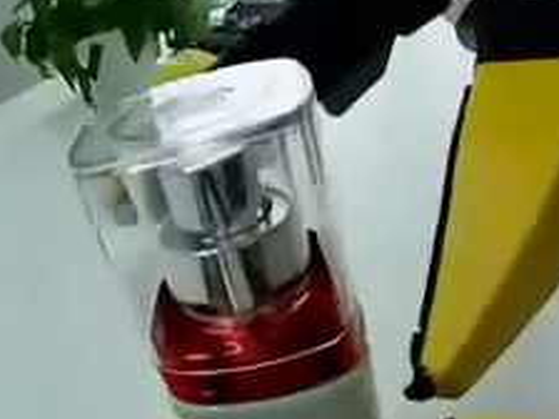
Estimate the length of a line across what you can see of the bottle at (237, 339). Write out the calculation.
Physical size ≈ 3.6 cm
Edges: (152, 358), (360, 314)
Size in the image = √((360 - 152)² + (358 - 314)²) = 213 px
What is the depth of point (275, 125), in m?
0.072
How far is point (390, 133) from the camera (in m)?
0.507
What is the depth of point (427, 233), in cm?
33.4
